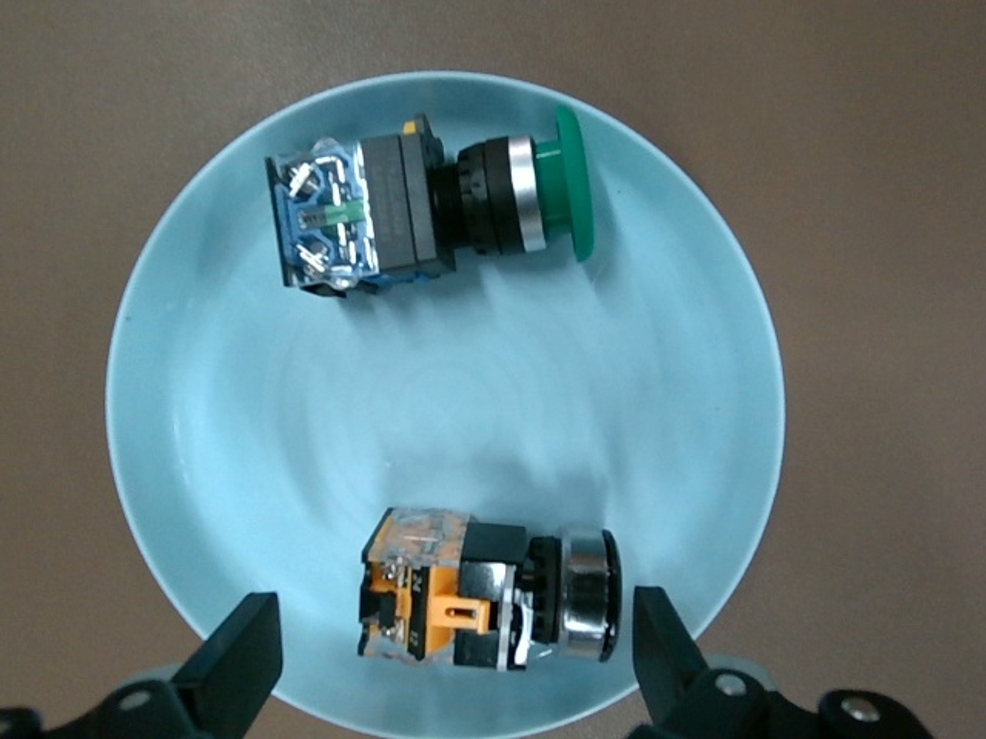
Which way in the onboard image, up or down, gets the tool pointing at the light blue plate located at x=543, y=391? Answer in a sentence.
To be aimed dead at the light blue plate, I should move in my camera view up.

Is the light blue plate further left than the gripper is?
No

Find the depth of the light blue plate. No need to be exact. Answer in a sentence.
Relative to the camera, the light blue plate sits at a depth of 18 cm.

